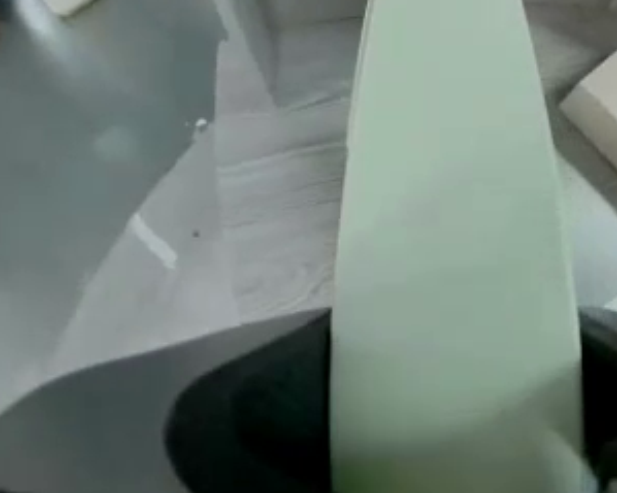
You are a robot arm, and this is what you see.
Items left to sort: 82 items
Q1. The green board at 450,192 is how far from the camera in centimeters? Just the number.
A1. 9

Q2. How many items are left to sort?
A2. 82 items

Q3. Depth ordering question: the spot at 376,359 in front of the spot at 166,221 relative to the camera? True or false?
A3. True

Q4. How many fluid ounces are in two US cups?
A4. Two US cups hold 16 US fluid ounces.

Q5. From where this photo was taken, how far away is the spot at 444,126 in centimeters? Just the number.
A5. 9

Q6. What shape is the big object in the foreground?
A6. It is long and flat with fairly straight sides, narrowing toward the far end.

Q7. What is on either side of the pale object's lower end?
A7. Dark gripper parts

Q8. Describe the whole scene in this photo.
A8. A long, pale green object stands out in the foreground, with dark gripper parts at the bottom of the view. Behind it is a blurry grey surface beside a paler area with wood-like grain. Parts of light-coloured objects show at the edges.

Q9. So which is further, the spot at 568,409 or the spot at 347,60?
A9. spot at 347,60

